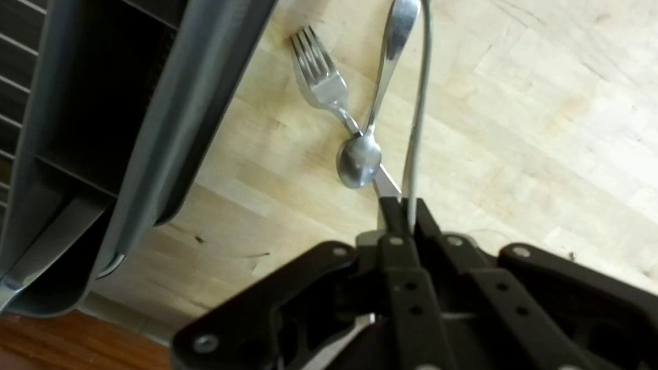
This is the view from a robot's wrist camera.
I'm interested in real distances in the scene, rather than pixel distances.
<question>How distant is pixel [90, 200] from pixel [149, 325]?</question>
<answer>Around 24.3 centimetres</answer>
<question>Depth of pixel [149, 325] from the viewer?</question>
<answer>Around 45.1 centimetres</answer>
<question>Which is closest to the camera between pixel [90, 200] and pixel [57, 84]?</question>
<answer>Pixel [57, 84]</answer>
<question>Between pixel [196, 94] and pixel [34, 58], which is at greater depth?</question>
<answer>Pixel [34, 58]</answer>
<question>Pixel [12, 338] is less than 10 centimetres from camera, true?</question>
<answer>No</answer>
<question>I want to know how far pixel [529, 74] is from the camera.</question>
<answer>Around 31.8 centimetres</answer>
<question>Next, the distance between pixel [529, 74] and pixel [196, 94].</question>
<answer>Around 25.4 centimetres</answer>
